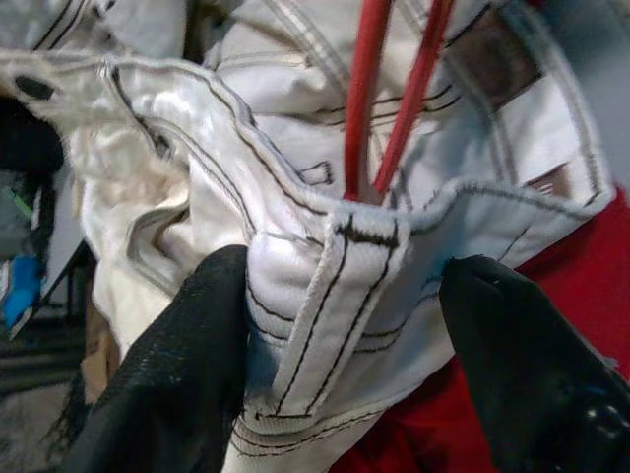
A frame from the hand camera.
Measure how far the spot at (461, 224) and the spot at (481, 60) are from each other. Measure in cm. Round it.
10cm.

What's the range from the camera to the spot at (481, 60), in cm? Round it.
16cm.

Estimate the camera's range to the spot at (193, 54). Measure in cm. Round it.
23cm.

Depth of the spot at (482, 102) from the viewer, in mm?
165mm.

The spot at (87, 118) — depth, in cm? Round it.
22cm.

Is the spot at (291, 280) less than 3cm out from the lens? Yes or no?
No.

